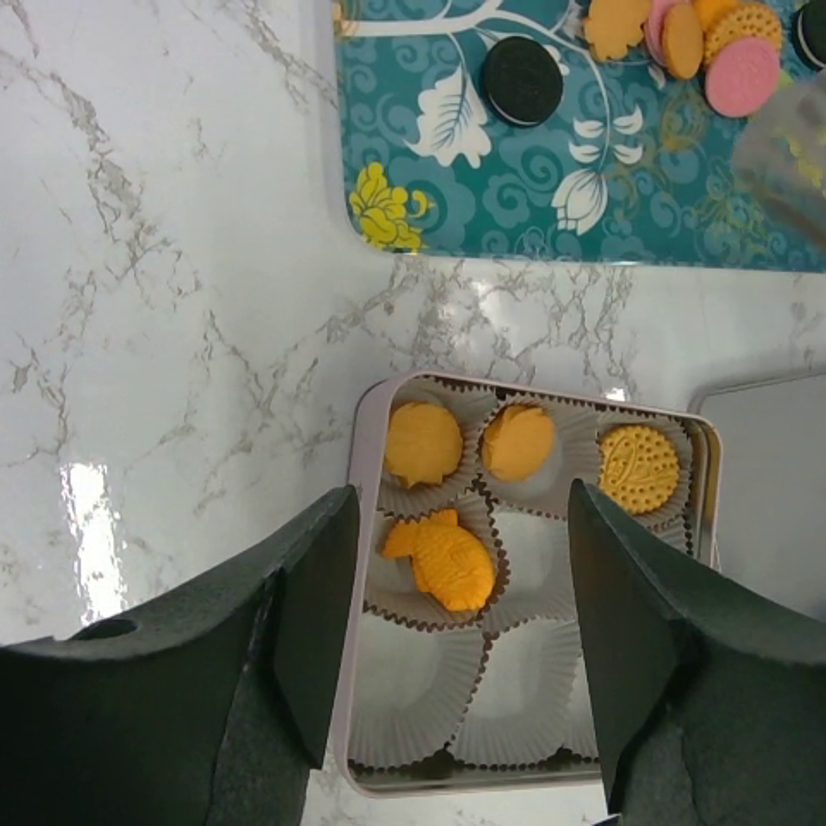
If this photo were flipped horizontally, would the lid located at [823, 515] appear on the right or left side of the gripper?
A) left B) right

A

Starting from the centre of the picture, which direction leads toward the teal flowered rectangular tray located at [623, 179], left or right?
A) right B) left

A

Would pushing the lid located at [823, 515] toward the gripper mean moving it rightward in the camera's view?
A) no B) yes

A

